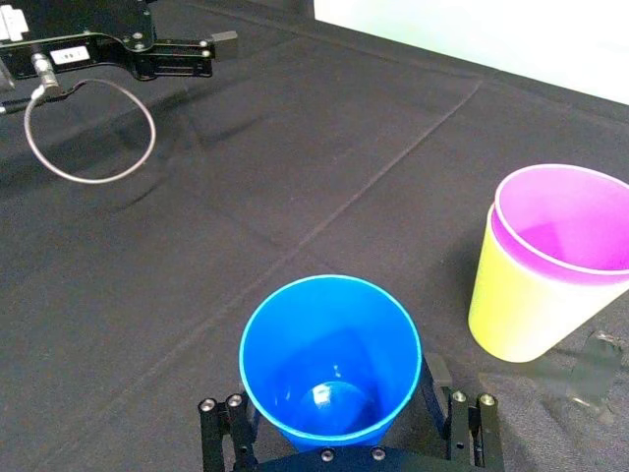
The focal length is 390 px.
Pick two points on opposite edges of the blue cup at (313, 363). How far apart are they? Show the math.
Real size ~ 6.9 cm
Edge pixels: (240, 370), (421, 353)
Apparent size = sqrt((421 - 240)**2 + (370 - 353)**2) = 182 px
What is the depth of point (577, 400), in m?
0.197
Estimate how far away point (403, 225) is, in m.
0.286
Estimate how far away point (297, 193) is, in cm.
31.7
